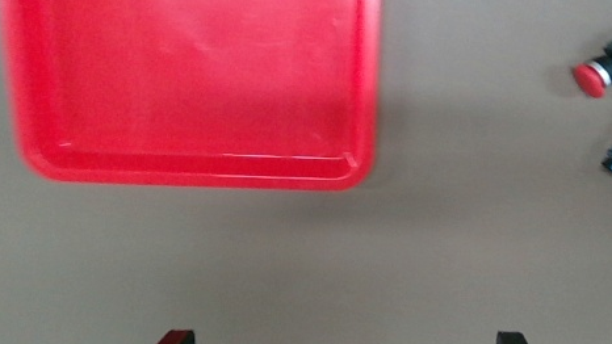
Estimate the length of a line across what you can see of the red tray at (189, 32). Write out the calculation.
Actual size ≈ 32.9 cm
Edge pixels: (2, 28), (377, 43)
Size in the image = √((377 - 2)² + (43 - 28)²) = 375 px
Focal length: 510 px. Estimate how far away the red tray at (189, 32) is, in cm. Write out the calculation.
Distance = focal length × actual size / size in the image = 510 × 32.9 / 375 = 44.7 cm
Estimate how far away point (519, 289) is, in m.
0.567
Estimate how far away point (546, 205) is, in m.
0.544
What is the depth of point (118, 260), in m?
0.537
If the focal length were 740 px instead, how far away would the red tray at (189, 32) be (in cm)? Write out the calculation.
Distance = focal length × actual size / size in the image = 740 × 32.9 / 375 = 64.9 cm
